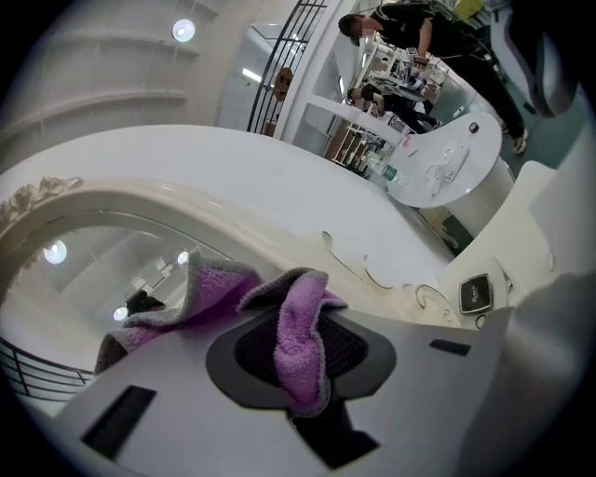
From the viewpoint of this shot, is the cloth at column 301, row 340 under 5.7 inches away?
yes
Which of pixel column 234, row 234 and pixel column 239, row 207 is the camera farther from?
pixel column 239, row 207
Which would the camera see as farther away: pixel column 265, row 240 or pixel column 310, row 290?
pixel column 265, row 240
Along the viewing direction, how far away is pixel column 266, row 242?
5 inches
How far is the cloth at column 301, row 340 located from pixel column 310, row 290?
1 inch
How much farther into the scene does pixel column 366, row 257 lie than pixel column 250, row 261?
2 inches
